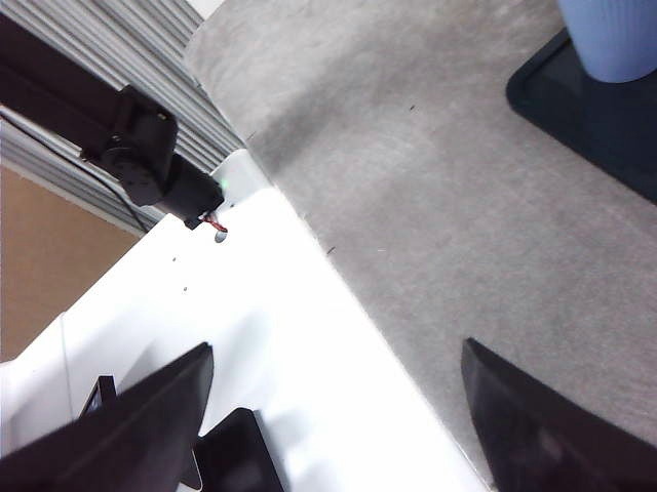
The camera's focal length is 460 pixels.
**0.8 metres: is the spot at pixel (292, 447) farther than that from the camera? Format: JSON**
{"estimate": false}

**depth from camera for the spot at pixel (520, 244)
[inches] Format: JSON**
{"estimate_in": 12.8}

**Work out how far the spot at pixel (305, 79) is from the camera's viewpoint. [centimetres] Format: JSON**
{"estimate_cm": 54.2}

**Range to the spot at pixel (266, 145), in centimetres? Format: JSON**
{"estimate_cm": 52.7}

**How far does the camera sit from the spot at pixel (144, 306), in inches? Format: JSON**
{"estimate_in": 20.5}

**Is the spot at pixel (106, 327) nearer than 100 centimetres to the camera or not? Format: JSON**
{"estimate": true}

